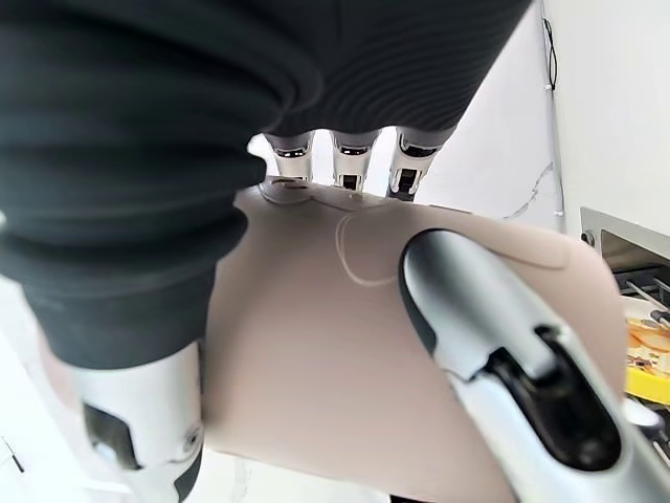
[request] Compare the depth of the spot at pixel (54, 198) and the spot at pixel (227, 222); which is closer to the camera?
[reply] The spot at pixel (54, 198)
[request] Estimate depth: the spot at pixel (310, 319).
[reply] 0.091 m
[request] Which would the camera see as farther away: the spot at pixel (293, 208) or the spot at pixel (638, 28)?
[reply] The spot at pixel (638, 28)
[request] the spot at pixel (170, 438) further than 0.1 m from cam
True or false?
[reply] False
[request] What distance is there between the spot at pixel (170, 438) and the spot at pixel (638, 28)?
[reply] 0.494 m
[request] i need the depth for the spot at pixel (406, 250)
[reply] 0.082 m
